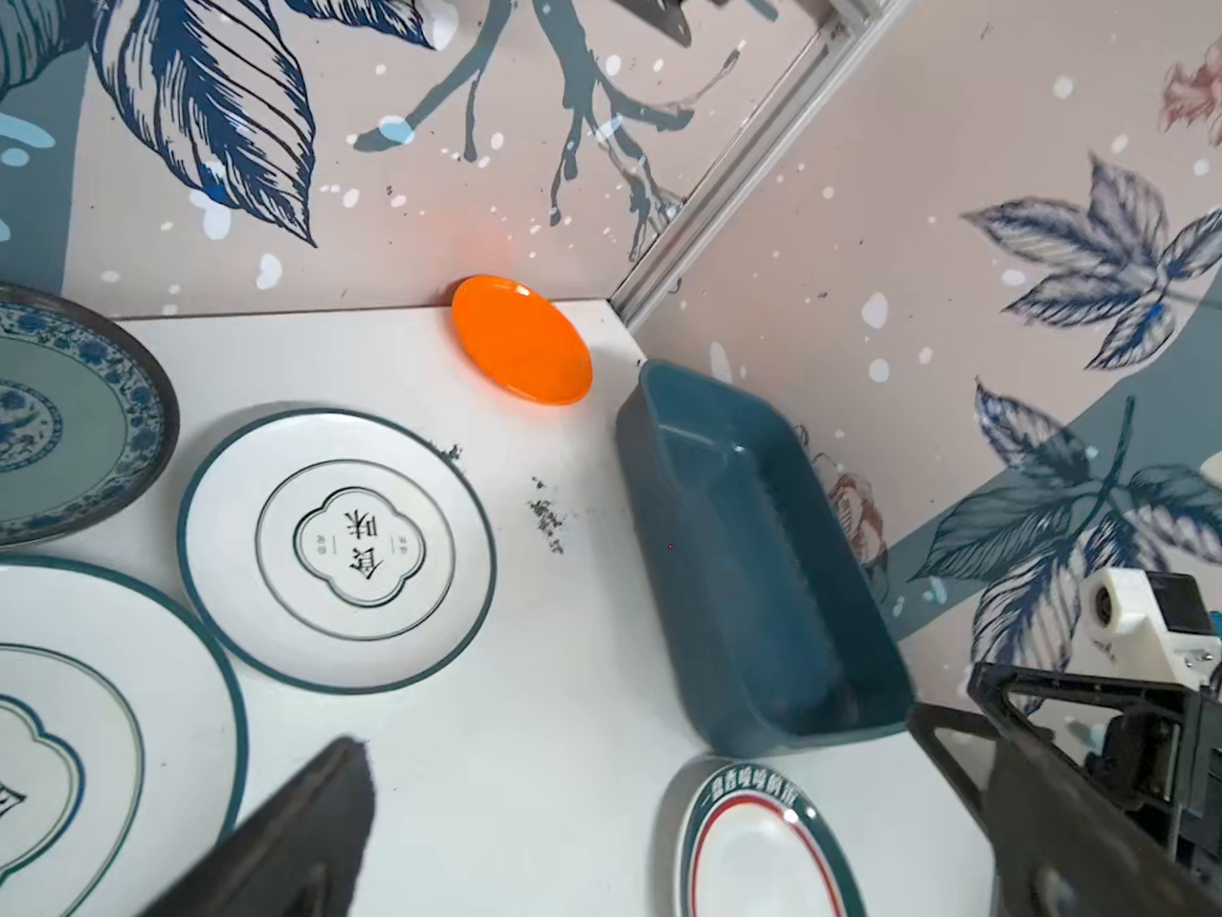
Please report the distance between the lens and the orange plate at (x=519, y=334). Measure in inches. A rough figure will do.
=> 25 in
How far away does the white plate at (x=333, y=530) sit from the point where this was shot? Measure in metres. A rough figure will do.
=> 0.40 m
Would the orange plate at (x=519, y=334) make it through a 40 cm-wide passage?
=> Yes
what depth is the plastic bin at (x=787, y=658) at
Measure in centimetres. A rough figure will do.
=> 61 cm
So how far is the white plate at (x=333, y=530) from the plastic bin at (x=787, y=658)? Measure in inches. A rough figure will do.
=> 16 in
